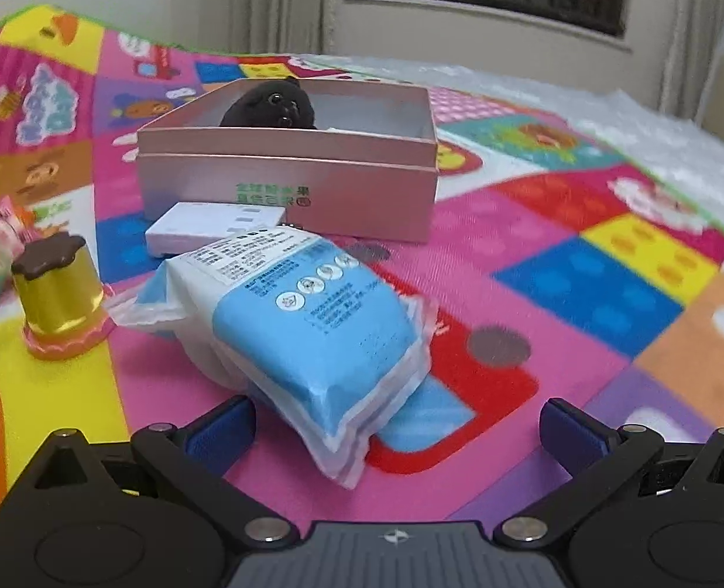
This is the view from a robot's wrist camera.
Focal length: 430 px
is the camera less than 350 centimeters away from point (613, 4)

yep

camera to point (442, 150) distance pls
No need to be exact.

43 centimeters

Along the viewing direction, how far away is point (570, 95)? No need to be exact.

100 centimeters

I need the actual distance from point (629, 243) to point (455, 451), not the on-screen one. No need to be exact.

24 centimeters

What's the camera depth reading for point (408, 122)? No need to be exact.

41 centimeters

Looking at this photo, what's the depth of point (568, 341)? No need to be exact.

19 centimeters

